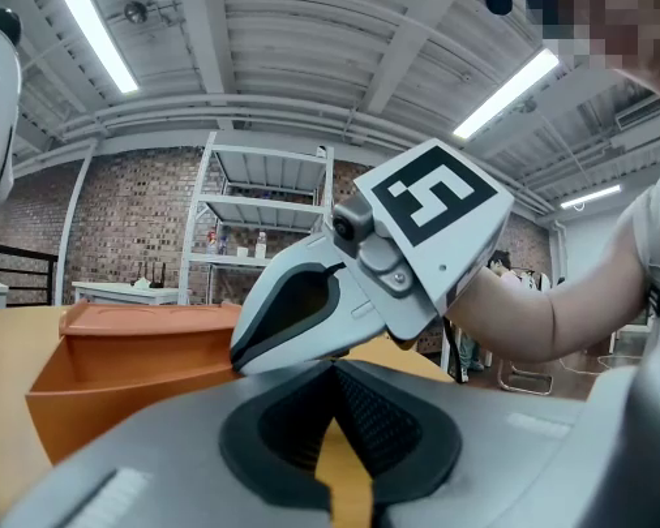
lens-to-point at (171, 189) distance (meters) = 1.65
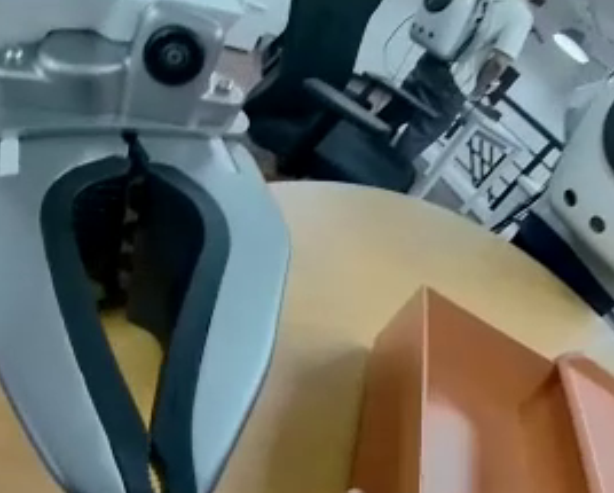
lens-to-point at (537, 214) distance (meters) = 0.50
